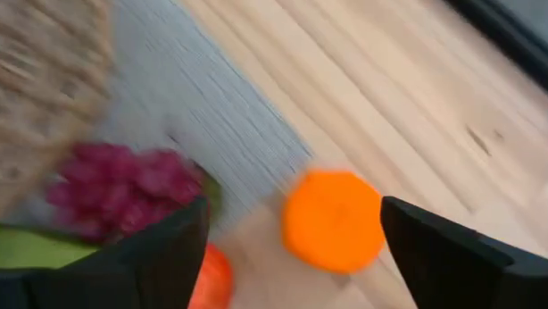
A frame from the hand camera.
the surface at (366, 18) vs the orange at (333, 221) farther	The surface at (366, 18).
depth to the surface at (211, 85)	10.6 inches.
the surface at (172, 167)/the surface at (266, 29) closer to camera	The surface at (172, 167).
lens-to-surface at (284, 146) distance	10.1 inches.
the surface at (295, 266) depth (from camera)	9.1 inches.
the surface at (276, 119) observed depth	10.3 inches.
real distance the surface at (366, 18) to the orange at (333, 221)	8.4 inches.
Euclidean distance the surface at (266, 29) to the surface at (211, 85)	3.1 inches.
